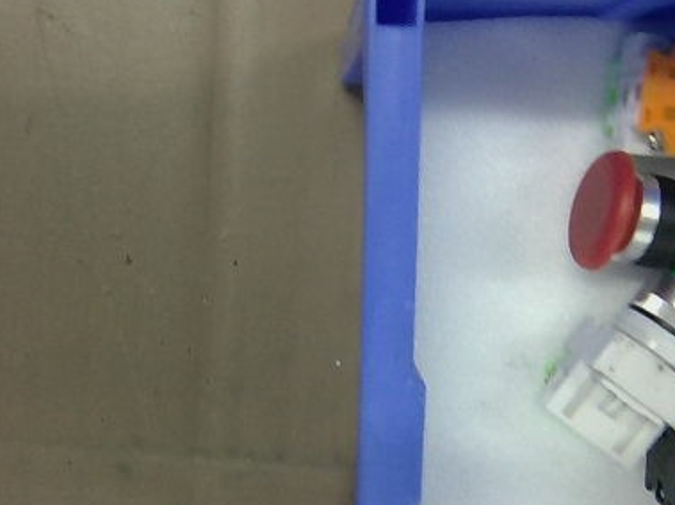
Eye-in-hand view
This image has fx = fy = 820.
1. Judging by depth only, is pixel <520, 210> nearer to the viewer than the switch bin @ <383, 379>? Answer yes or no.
no
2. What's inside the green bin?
The bin is blue, not green, and it holds what look like push buttons and other electrical parts.
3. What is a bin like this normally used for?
Holding and sorting small parts
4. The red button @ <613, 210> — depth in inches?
The red button @ <613, 210> is at a depth of 10.6 in.
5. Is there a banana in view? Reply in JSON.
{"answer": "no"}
